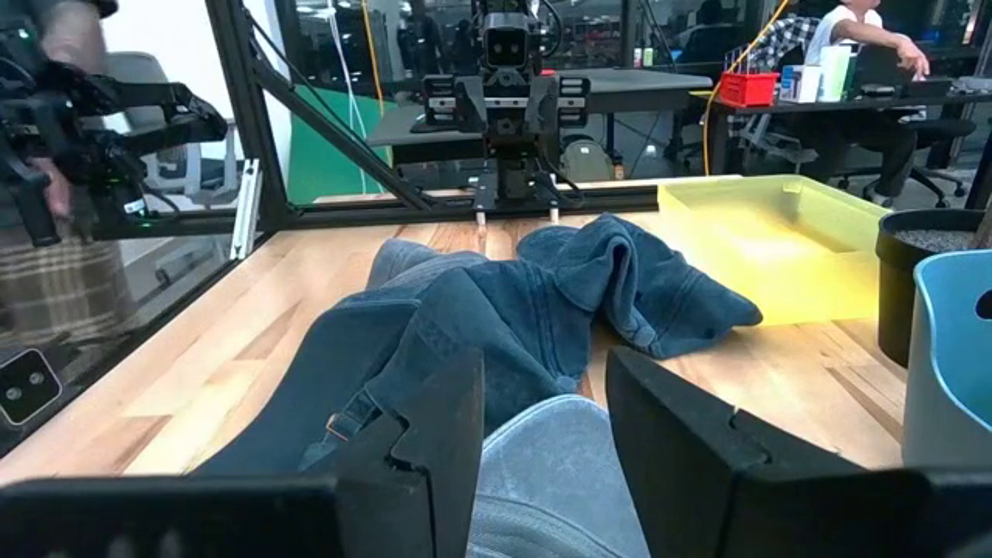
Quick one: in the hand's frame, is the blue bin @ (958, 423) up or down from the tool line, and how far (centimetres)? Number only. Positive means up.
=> -7.8
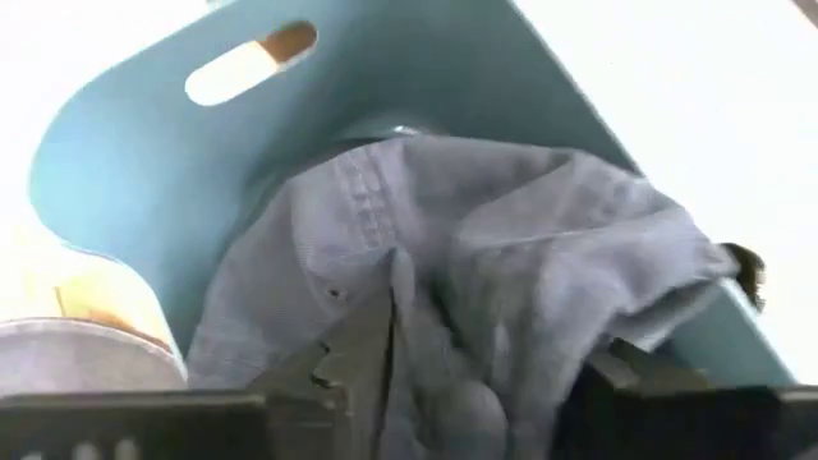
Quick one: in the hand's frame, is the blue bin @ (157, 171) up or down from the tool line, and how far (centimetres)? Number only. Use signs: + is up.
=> 1.6
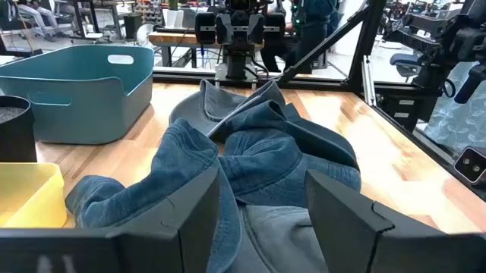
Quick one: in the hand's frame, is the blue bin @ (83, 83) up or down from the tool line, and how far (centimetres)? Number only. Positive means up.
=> 1.1
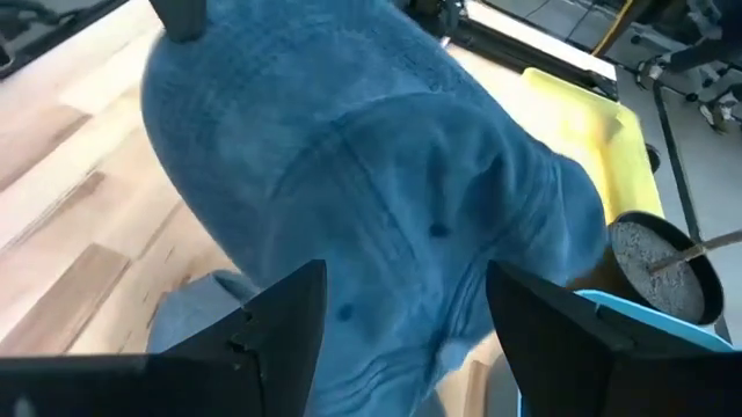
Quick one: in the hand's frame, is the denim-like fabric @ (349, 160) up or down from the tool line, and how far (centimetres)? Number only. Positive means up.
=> 2.6
